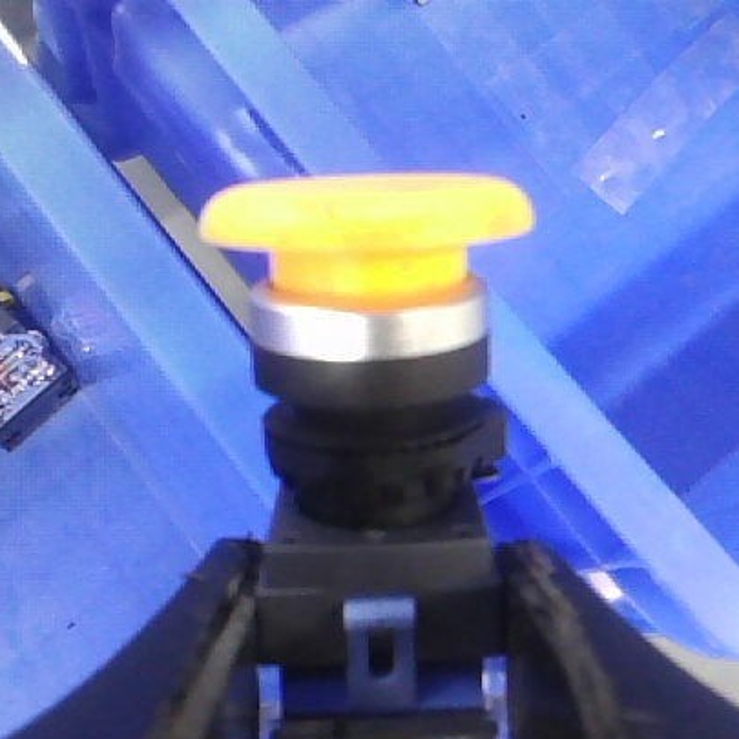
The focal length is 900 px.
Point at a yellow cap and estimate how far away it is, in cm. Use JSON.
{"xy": [371, 241], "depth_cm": 9.8}
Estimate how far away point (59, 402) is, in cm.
33.8
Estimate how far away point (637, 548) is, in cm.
19.2
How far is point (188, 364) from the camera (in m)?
0.196
